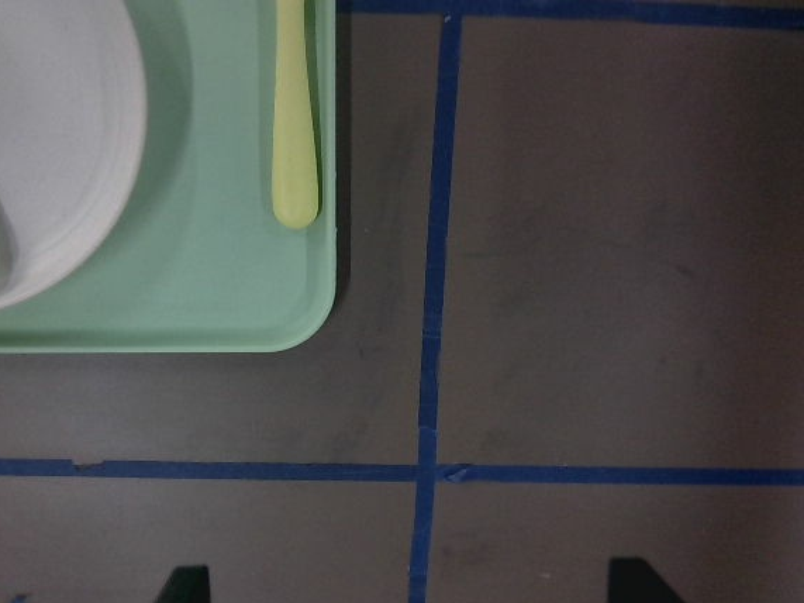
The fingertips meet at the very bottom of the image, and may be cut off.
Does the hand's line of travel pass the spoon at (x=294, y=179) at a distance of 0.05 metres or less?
no
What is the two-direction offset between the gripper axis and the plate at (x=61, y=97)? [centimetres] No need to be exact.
15 centimetres left, 16 centimetres up
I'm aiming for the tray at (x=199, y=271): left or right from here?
left
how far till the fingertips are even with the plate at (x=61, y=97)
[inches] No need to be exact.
6 inches
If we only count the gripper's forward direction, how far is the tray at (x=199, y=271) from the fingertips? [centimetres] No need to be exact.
17 centimetres
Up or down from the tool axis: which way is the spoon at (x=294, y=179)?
up
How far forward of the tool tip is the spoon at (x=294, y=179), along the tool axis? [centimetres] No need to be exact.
16 centimetres
